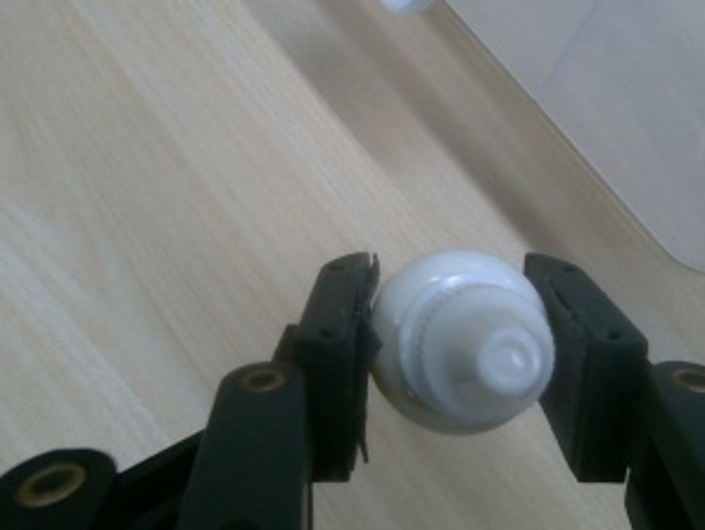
Prompt: How far away from the viewer does pixel (625, 405) sit, in inches? Round it. Just the number.
Response: 3

Prompt: Which is the more distant of pixel (240, 455) and pixel (17, 272)?
Response: pixel (17, 272)

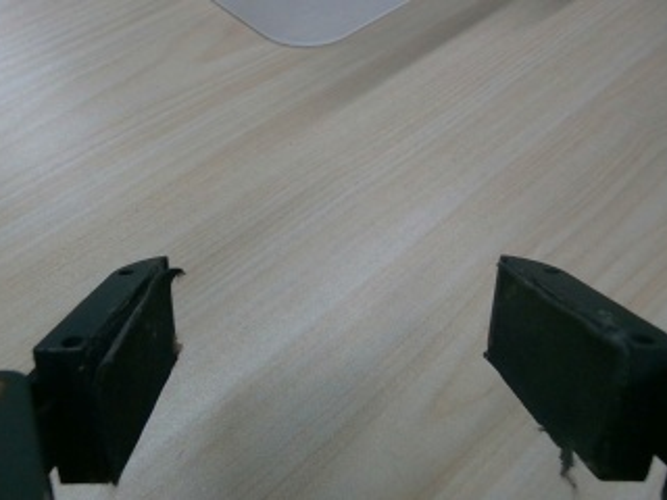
Prompt: How far away from the viewer does pixel (597, 382) sit, in inches? Round it. Just the number.
Response: 3

Prompt: Which is the more distant of pixel (128, 128) and pixel (459, 59)?
Response: pixel (459, 59)

